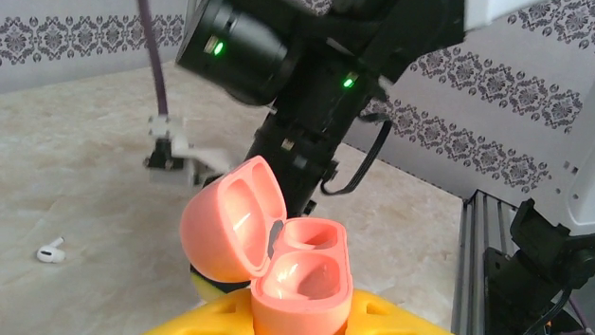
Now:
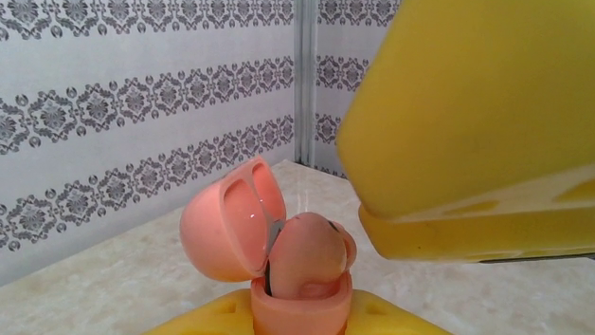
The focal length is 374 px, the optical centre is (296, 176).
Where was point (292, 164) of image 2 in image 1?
[177, 66]
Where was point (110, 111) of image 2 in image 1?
out of view
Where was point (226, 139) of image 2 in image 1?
[111, 23]
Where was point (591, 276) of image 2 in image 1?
[410, 186]
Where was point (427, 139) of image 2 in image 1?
out of view
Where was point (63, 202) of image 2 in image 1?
out of view
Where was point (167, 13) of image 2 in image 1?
out of view
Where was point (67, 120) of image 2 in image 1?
out of view
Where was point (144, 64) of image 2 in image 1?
out of view
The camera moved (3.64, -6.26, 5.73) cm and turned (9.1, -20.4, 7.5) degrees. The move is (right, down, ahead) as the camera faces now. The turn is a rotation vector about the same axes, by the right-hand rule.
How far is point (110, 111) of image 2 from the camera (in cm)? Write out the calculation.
Same point in image 1: out of view, so can't triangulate
Estimated depth ~ 55.9 cm
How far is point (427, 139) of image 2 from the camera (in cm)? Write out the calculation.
Same point in image 1: out of view, so can't triangulate
Estimated depth ~ 4.4 cm
